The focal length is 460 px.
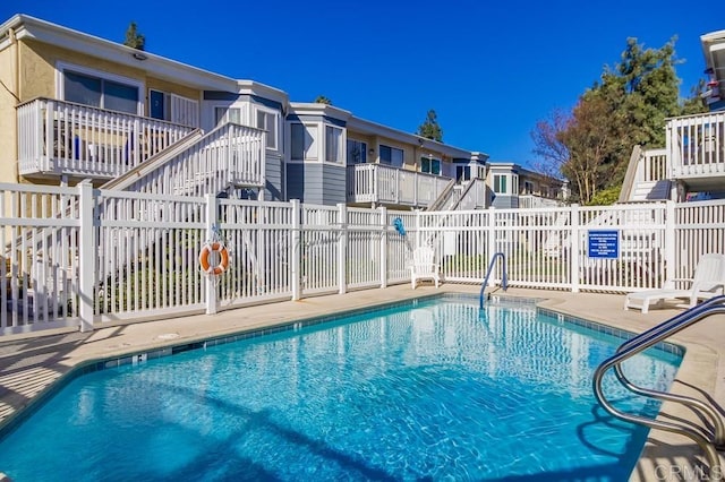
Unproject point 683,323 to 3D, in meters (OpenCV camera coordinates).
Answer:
(1.86, 0.48, 2.69)

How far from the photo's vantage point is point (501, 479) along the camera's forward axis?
130 inches

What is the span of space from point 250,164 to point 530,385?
9.07 metres

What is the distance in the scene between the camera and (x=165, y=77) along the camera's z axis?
12492 millimetres

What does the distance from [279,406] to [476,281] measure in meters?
9.34

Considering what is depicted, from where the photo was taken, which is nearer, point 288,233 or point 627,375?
point 627,375

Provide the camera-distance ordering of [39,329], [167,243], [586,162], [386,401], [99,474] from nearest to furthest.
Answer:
[99,474], [386,401], [39,329], [167,243], [586,162]

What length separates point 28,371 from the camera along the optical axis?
4.77 m

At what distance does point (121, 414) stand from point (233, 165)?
7989 mm

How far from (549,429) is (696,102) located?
32576mm

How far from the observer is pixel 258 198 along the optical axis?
12.5 m

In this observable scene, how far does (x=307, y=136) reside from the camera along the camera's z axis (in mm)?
16938

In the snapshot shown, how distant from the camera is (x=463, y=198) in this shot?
20609 millimetres

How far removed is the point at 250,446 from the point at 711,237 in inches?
392

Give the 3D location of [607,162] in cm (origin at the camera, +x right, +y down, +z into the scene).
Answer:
(1253, -402, 2366)

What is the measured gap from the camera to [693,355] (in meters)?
5.15

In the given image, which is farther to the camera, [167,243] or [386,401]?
[167,243]

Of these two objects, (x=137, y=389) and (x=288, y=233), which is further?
(x=288, y=233)

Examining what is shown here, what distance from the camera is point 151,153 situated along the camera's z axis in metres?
11.2

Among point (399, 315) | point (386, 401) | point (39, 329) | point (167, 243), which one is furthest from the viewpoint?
point (399, 315)

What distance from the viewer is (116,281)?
7250mm

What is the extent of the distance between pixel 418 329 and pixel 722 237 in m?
6.45

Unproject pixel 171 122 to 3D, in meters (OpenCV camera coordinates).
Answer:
(-4.83, -3.00, 11.72)
